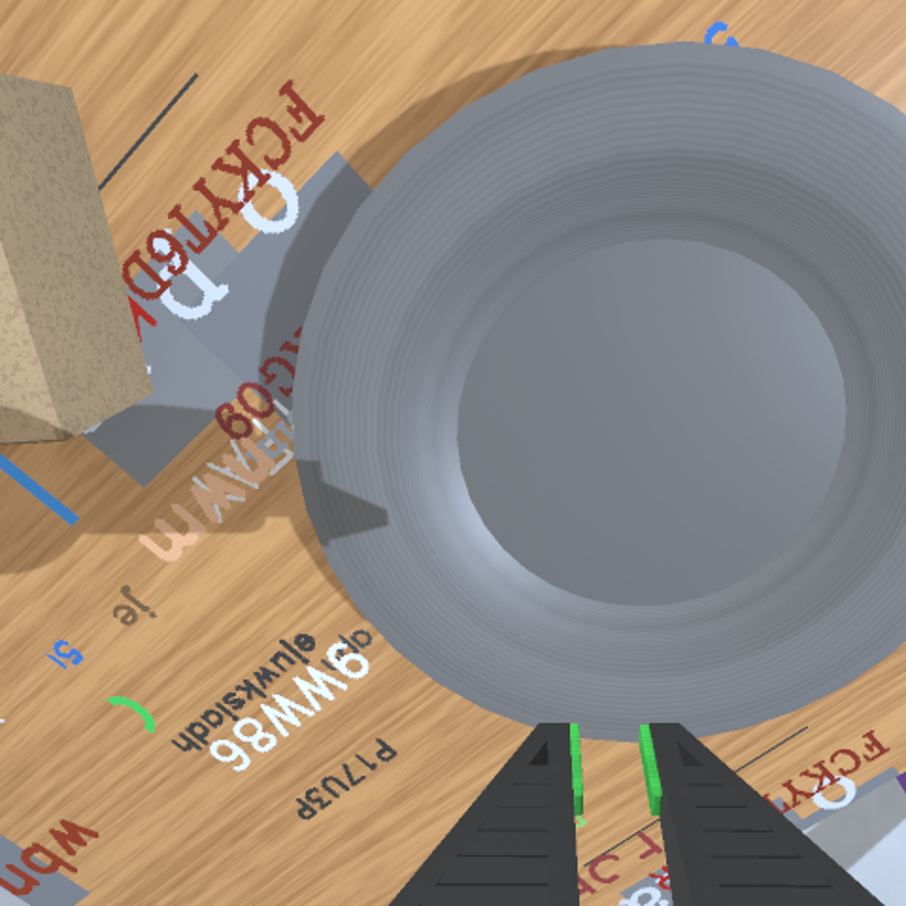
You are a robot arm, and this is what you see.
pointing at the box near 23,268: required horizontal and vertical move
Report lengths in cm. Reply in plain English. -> In the plane perpendicular to the gripper's axis, the tool must move to align with the box near 23,268 by 11.1 cm left and 6.8 cm up.
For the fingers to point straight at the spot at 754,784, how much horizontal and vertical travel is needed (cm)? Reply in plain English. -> Before approaching the spot at 754,784, the arm must first move 5.6 cm right and 9.3 cm down.
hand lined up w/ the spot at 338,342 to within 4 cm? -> No
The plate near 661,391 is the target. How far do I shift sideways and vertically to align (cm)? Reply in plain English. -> Relative to where the gripper currently aims, the plate near 661,391 lies 1.8 cm right and 3.7 cm up.
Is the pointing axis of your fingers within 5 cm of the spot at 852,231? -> No
